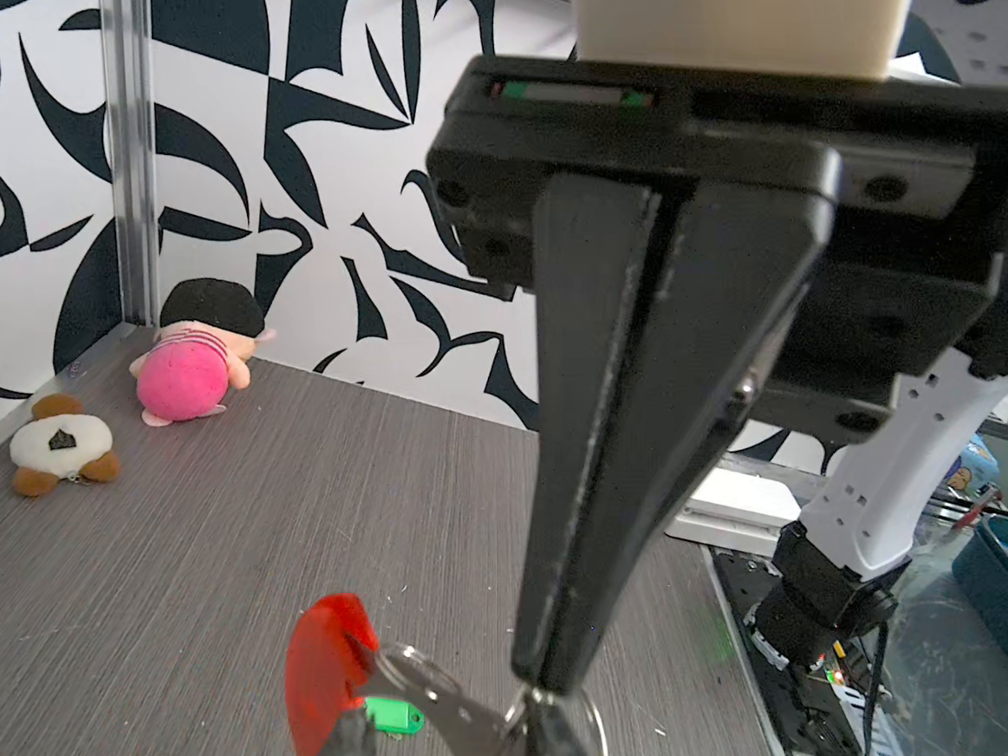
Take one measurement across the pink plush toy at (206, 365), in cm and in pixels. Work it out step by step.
Physical size ≈ 12.0 cm
Edges: (137, 381), (252, 355)
Size in pixels = √((252 − 137)² + (381 − 355)²) = 118 px
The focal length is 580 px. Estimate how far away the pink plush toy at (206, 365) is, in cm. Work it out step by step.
Depth = focal length × physical size ÷ size in pixels = 580 × 12.0 ÷ 118 = 59.0 cm
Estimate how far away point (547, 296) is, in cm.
9.8
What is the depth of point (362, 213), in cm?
70.8
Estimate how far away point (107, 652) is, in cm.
41.1
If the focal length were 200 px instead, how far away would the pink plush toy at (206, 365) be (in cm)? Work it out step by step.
Depth = focal length × physical size ÷ size in pixels = 200 × 12.0 ÷ 118 = 20.3 cm
